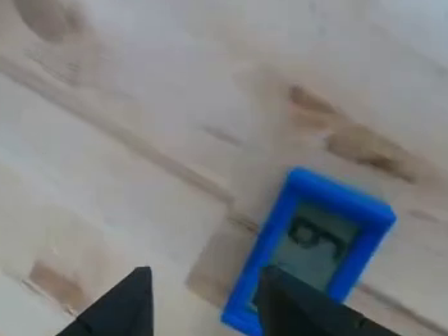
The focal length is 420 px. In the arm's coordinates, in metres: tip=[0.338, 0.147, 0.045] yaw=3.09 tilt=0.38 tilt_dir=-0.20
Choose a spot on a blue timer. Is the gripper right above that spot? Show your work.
Blue timer: at (310, 252)
Spot straight below the gripper: (253, 219)
Gap right in the picture ≈ 0.021 m
Gap up in the picture ≈ -0.011 m
Picture right, in the arm's axes = (cos(yaw), sin(yaw)) = (cos(3.09), sin(3.09)) = (-0.999, 0.052)
Picture up, in the arm's axes = (-sin(yaw), cos(yaw)) = (-0.052, -0.999)
Move = gap right * picture right + gap up * picture up = 0.021 * (-0.999, 0.052) + (-0.011) * (-0.052, -0.999) = (-0.020, 0.012) m
Target = tip + move = (0.338, 0.147) + (-0.020, 0.012) = (0.318, 0.159) m
Distance to move = sqrt((-0.020)^2 + 0.012^2) = 0.023 m
Lined up (within 0.02 m)? 0.023 >= 0.02, so no
